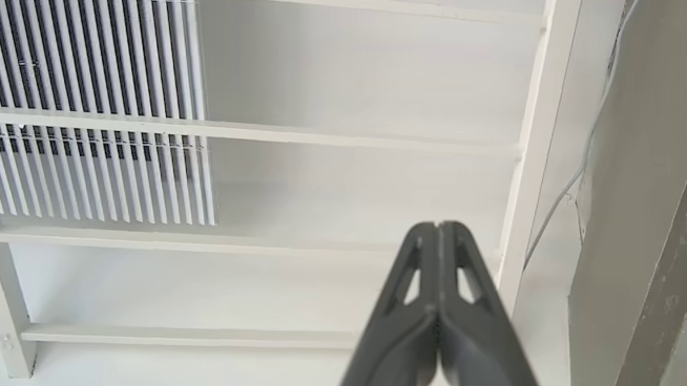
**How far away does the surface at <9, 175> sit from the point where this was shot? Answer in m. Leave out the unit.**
0.942

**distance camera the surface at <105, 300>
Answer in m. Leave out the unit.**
1.033

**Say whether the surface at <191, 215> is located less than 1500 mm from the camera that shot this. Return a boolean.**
True

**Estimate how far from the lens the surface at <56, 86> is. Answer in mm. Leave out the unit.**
835

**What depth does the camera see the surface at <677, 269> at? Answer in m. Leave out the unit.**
0.677

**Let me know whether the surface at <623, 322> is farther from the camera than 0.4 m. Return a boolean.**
True

